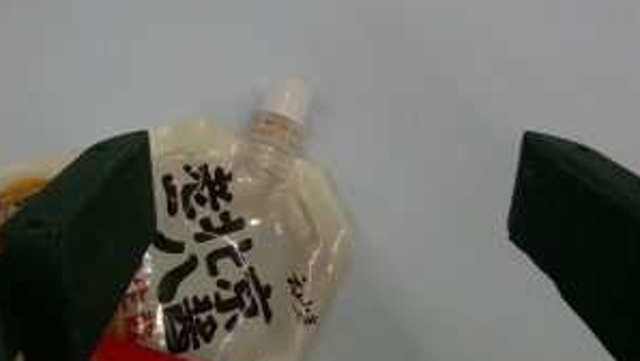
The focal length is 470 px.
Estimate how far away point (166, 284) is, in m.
0.14
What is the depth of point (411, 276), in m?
0.17
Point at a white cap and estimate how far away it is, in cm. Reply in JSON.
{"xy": [286, 102], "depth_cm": 17.1}
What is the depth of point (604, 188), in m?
0.07
